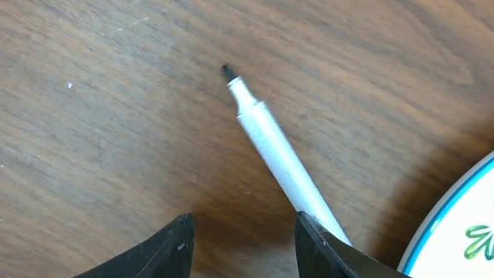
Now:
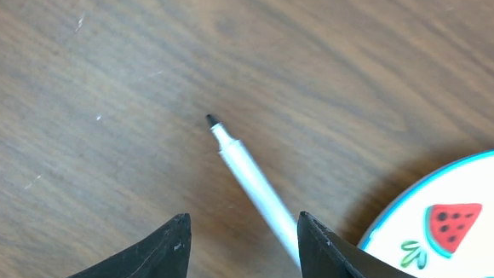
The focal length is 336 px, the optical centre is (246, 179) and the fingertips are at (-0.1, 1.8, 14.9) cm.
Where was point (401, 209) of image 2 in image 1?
[472, 189]
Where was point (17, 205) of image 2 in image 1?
out of view
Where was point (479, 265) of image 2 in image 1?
out of view
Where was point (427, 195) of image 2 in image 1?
out of view
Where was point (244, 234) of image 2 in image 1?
[266, 226]
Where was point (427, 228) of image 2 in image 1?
out of view
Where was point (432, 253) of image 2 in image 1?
out of view
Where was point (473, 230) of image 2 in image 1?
out of view
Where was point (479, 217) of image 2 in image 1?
out of view
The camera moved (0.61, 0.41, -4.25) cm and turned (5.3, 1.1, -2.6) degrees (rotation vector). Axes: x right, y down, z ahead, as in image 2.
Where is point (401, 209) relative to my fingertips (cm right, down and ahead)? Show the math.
Same point in image 1: (472, 189)
Lens distortion: small
With the camera's turn undone = (472, 189) rotated by (-5.3, -1.1, 2.6) degrees = (463, 230)
Shift in x = 463 - 401 = 62 px
Pixels from centre = 463 - 246 = 217 px
Depth = (focal length * move right - pixels from centre * move ahead) / shift = (336 * 0.61 - 217 * (-4.25)) / 62 = (204.96 - (-922.25)) / 62 = 1127.21 / 62 = 18.2 cm
Right of the camera = (x - centre x) * depth / focal length = (401 - 246) * 18.2 / 336 = 8.4 cm
Down from the camera = (y - centre y) * depth / focal length = (209 - 179) * 18.2 / 336 = 1.6 cm
From the fingertips = (right, down, depth) - fingertips = (8.4, 1.6, 18.2) - (-0.1, 1.8, 14.9) = (8.5, -0.2, 3.3) cm
Between the fingers? no
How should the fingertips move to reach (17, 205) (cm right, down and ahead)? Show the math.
Same point in image 1: out of view, so can't triangulate
Depth by eye ~ 18.7 cm
Right of the camera ~ -12.9 cm
Down from the camera ~ 1.5 cm
From the fingertips = (right, down, depth) - fingertips = (-12.9, 1.5, 18.7) - (-0.1, 1.8, 14.9) = (-12.8, -0.3, 3.8) cm
Between the fingers? no
